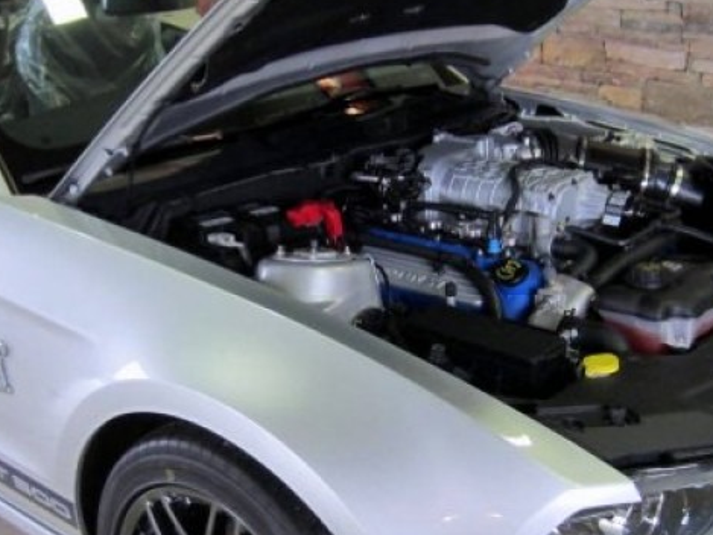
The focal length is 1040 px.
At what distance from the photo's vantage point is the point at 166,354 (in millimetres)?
1542

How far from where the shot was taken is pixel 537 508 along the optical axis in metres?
1.26

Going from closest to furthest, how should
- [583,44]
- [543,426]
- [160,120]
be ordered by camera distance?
1. [543,426]
2. [160,120]
3. [583,44]

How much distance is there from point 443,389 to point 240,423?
0.29 m

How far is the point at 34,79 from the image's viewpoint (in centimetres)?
212

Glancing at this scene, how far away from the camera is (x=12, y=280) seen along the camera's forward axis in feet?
5.75

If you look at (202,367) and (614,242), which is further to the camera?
(614,242)

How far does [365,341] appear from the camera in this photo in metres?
1.47

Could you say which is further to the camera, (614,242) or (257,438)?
(614,242)

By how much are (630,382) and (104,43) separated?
54.1 inches

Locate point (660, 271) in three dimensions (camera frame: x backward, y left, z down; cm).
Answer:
(-182, -53, 1)

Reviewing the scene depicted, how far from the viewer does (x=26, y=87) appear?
2.10 meters

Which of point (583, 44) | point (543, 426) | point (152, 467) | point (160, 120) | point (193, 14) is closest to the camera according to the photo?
point (543, 426)

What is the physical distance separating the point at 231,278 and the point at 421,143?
87 centimetres

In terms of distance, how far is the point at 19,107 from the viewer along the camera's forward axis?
205 centimetres

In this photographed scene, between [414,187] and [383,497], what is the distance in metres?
0.95

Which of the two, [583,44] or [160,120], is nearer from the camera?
[160,120]

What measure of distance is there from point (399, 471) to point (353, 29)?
1150 millimetres

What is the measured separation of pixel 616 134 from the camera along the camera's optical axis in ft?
8.52

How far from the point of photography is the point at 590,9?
4.80m

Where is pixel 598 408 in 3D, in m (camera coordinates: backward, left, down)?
(-1.46, -0.34, 0.20)

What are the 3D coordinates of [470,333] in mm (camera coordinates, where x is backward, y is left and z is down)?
(-1631, -178, 104)

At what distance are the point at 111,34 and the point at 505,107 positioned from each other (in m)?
0.99
